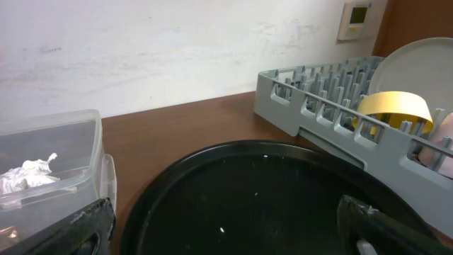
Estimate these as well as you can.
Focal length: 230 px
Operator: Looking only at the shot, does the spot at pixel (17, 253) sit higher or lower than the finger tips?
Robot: lower
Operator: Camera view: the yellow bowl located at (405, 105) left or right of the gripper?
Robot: right
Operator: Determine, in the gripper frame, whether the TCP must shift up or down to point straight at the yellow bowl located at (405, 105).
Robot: down
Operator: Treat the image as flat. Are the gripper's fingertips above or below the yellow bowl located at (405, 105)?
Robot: below
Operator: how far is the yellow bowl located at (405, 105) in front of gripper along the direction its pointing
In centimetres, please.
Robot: roughly 28 centimeters
